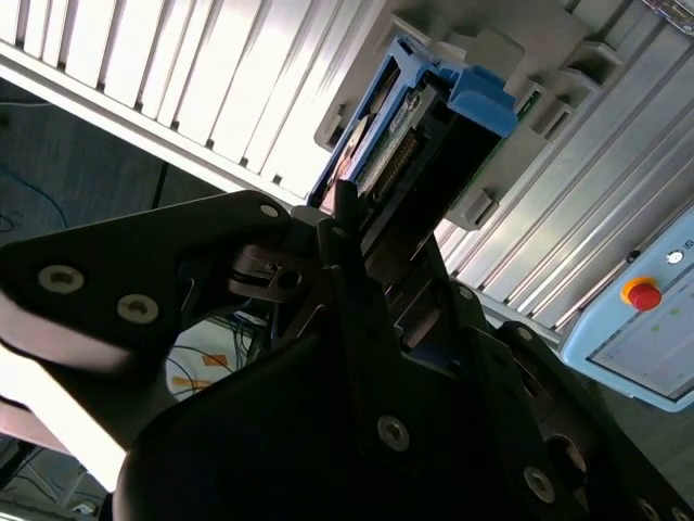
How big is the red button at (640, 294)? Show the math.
Physical span ≈ 3.7 cm
Edges: (633, 279), (649, 311)
Span in the image = sqrt((649 - 633)^2 + (311 - 279)^2) = 36 px
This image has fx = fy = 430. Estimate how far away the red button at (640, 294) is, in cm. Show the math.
Distance from the camera = focal length * physical span / span in the image = 430 * 3.7 / 36 = 44.2 cm
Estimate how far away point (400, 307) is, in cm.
13.7
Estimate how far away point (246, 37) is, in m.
0.401
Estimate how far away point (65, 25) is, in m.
0.403
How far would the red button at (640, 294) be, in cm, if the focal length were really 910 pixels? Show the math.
Distance from the camera = focal length * physical span / span in the image = 910 * 3.7 / 36 = 93.5 cm
